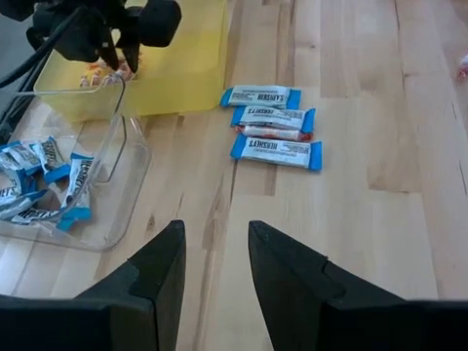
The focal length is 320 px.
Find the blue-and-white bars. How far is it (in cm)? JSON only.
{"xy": [275, 148], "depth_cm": 34.2}
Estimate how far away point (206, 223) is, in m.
0.329
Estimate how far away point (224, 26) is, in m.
0.424
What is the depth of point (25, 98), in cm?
51.9
